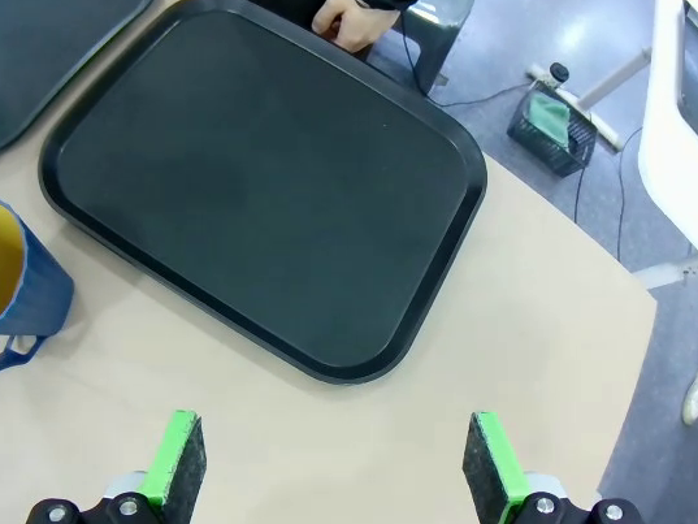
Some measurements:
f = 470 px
Question: closer to camera: the spot at pixel (676, 202) or the spot at pixel (287, 366)? Answer in JSON.
Answer: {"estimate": "spot at pixel (287, 366)"}

Question: The spot at pixel (586, 1) or the spot at pixel (671, 14): which one is farther away from the camera? Answer in JSON.
Answer: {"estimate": "spot at pixel (586, 1)"}

Question: What's the distance to the spot at pixel (415, 85) from the camera position in inches? Answer in JSON.
Answer: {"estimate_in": 55.6}

Question: Less than 6 in from the camera: is that where the spot at pixel (393, 301) is? Answer in JSON.
Answer: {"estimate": false}

Question: Guess how far the spot at pixel (566, 47) is from the lens. (Unit: inches) Answer in JSON.
Answer: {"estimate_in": 69.2}

